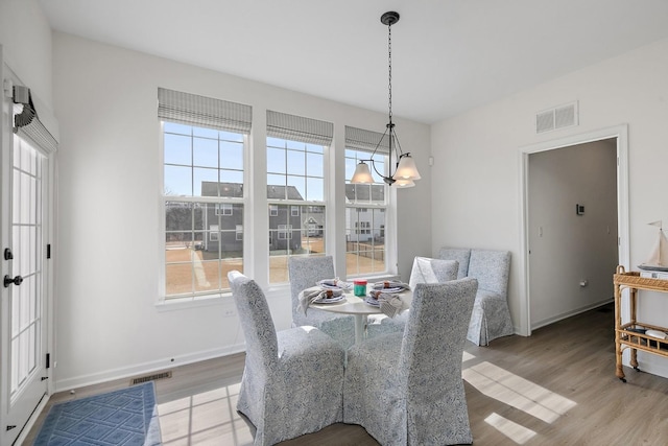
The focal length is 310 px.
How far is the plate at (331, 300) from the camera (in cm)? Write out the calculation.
Edges: (312, 302), (346, 298)
Real size ~ 23.6 cm
Size in pixels = sqrt((346 - 312)**2 + (302 - 298)**2) = 34 px
Distance = focal length * real size / size in pixels = 310 * 23.6 / 34 = 215.2 cm
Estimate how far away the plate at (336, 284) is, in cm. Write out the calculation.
Edges: (317, 282), (352, 287)
Real size ~ 29.3 cm
Size in pixels = sqrt((352 - 317)**2 + (287 - 282)**2) = 35 px
Distance = focal length * real size / size in pixels = 310 * 29.3 / 35 = 259.5 cm
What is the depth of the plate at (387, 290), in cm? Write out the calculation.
Edges: (371, 289), (406, 289)
Real size ~ 26.6 cm
Size in pixels = 406 - 371 = 35 px
Distance = focal length * real size / size in pixels = 310 * 26.6 / 35 = 235.6 cm
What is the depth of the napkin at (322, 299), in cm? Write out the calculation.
Edges: (297, 307), (342, 292)
Real size ~ 34.0 cm
Size in pixels = sqrt((342 - 297)**2 + (307 - 292)**2) = 47 px
Distance = focal length * real size / size in pixels = 310 * 34.0 / 47 = 224.3 cm
